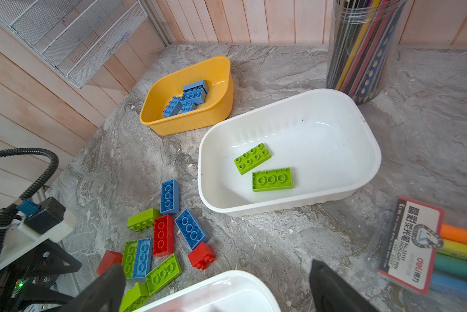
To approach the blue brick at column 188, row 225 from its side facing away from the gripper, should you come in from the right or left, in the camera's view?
Left
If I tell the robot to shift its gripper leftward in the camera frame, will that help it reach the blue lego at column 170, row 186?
Yes
